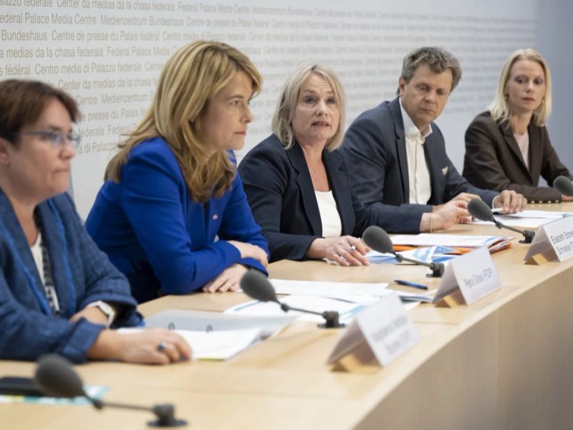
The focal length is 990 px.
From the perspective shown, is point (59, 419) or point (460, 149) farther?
point (460, 149)

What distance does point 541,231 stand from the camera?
2.95 metres

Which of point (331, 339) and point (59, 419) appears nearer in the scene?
point (59, 419)

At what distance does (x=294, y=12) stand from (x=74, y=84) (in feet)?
5.25

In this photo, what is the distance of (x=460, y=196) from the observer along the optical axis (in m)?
3.95

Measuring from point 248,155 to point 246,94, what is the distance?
71cm

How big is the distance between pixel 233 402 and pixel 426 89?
9.30ft

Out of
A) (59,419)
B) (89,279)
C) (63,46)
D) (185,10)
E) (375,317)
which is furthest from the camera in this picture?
(185,10)

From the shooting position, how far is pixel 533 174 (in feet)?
16.7

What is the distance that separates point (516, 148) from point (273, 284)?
2.67 m

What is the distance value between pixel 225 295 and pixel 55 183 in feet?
2.43

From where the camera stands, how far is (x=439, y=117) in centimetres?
627

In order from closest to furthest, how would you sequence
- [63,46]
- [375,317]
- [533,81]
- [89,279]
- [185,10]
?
[375,317] < [89,279] < [63,46] < [185,10] < [533,81]

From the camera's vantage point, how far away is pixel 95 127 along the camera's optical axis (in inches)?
143

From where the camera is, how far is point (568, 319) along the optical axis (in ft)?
9.17

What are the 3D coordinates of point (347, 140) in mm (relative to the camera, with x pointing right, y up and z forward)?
(260, 318, 4191)

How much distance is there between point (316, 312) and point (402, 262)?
97cm

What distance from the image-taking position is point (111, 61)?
3.70 m

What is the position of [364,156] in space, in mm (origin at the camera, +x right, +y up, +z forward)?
(326, 242, 4094)

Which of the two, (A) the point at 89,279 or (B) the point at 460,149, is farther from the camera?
(B) the point at 460,149

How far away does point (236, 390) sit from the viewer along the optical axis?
5.41 feet

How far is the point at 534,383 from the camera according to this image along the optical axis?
2515mm

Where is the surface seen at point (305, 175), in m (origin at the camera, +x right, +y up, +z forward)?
(0.07, 0.14, 3.45)
